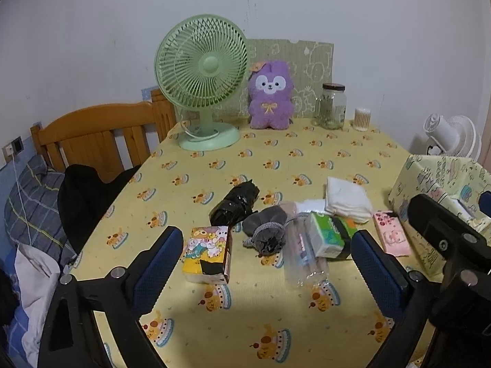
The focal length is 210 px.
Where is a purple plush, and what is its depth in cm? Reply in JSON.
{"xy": [270, 101], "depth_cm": 59.4}
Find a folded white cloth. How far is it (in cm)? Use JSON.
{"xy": [347, 199], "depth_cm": 28.5}
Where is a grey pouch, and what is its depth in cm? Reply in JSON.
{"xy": [265, 230], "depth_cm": 23.8}
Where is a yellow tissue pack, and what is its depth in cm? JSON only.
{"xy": [207, 254], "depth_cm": 21.9}
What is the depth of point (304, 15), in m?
0.552
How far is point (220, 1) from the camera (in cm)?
51.3
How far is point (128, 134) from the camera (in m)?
0.691
